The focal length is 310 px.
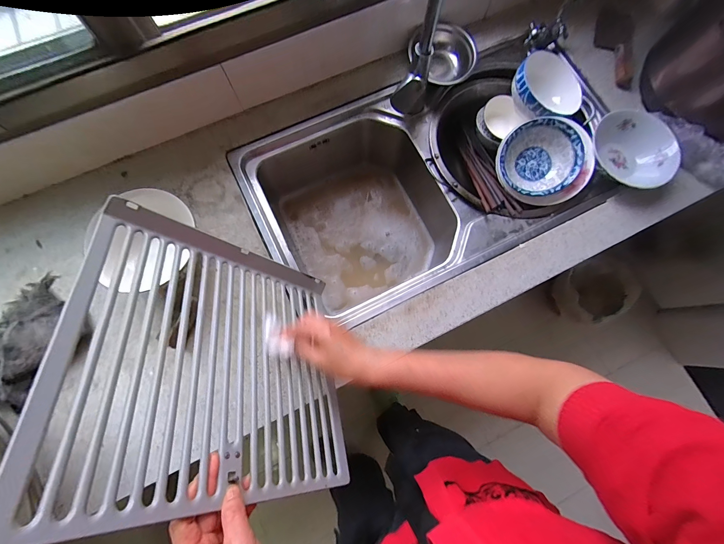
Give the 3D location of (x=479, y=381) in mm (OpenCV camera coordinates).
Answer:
(137, 128, 363)

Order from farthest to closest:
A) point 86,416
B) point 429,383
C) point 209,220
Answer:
point 209,220
point 86,416
point 429,383

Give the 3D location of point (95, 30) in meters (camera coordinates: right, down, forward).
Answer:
(-0.370, -0.334, 0.432)

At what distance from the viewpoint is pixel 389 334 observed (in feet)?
1.80

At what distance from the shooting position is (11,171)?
0.55 m

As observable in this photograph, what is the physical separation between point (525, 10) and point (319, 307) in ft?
2.63

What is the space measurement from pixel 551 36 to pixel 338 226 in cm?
62.4

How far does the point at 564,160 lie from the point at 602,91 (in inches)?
9.89

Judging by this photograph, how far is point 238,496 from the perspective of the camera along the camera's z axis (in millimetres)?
303

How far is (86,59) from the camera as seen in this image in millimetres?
455

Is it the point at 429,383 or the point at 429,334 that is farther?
the point at 429,334

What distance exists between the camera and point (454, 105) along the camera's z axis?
0.70m

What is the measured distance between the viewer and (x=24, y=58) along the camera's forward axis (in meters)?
0.43

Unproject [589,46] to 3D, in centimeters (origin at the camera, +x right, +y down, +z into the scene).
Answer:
(52.1, -51.4, 71.1)

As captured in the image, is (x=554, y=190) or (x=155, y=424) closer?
(x=155, y=424)

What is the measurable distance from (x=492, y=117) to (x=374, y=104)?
0.31 metres

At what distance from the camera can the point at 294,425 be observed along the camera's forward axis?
0.41 m

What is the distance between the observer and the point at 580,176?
614mm

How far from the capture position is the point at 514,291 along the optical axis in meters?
0.57

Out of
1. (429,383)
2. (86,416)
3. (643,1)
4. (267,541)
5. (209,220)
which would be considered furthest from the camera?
(267,541)

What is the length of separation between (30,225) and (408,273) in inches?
29.89

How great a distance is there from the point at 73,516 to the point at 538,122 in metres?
0.83

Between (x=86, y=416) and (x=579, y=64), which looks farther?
(x=579, y=64)
